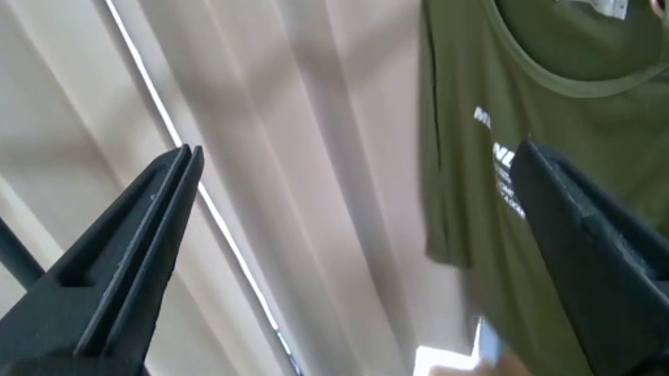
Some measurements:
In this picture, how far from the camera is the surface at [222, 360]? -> 72.4 cm.
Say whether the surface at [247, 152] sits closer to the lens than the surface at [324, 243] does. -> Yes.
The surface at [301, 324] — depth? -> 73.4 cm.
